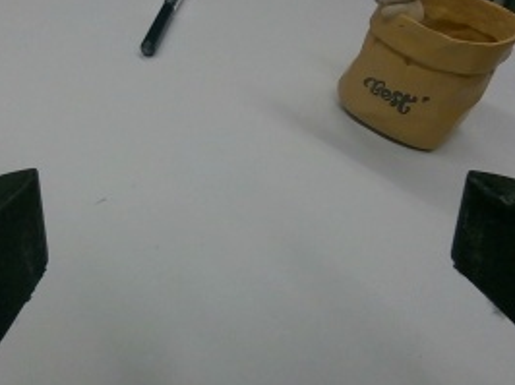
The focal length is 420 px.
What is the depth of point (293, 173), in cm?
24.6
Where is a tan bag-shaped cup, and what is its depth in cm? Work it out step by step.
Position in the image: (430, 62)
Opposite edges: (370, 19), (482, 92)
Apparent span = √((482 − 370)² + (92 − 19)²) = 134 px
Real span ≈ 7.5 cm
Distance from the camera = focal length × real span / apparent span = 420 × 7.5 / 134 = 23.5 cm
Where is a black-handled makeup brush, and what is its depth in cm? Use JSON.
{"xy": [171, 2], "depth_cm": 38.4}
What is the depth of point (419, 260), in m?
0.208
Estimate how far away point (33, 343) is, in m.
0.168
